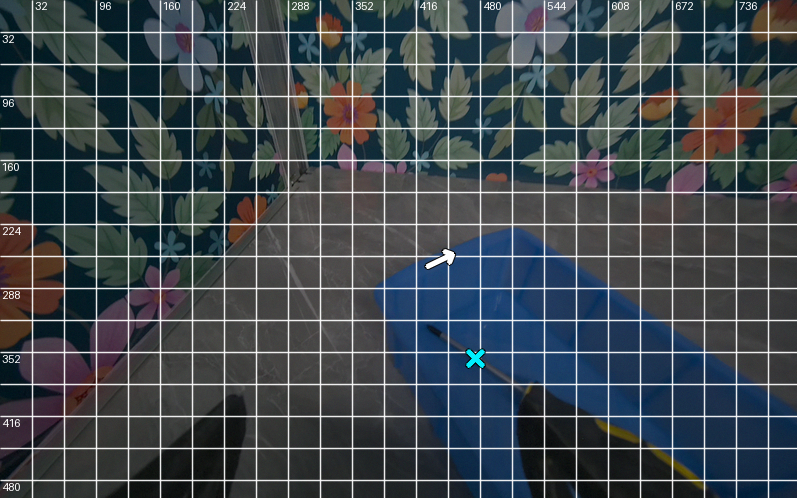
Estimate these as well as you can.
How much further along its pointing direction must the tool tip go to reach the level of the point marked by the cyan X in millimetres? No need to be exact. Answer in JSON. {"estimate_mm": 84}
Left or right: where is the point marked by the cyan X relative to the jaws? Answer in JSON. {"estimate": "right"}
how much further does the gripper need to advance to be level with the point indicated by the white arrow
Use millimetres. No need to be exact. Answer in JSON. {"estimate_mm": 117}
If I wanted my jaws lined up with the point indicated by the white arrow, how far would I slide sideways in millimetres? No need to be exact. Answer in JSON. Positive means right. {"right_mm": 52}
